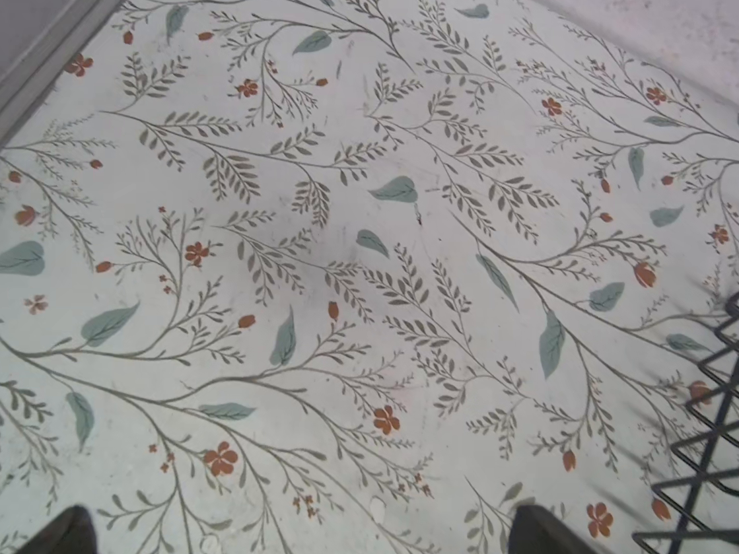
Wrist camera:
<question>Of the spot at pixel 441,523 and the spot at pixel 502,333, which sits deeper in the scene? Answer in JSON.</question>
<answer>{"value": "spot at pixel 502,333"}</answer>
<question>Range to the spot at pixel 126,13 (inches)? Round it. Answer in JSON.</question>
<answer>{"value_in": 11}</answer>
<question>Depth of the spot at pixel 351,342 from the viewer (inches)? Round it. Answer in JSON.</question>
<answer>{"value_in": 10}</answer>
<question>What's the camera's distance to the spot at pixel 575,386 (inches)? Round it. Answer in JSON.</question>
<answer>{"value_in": 11}</answer>
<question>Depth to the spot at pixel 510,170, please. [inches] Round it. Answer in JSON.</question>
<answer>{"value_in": 13}</answer>
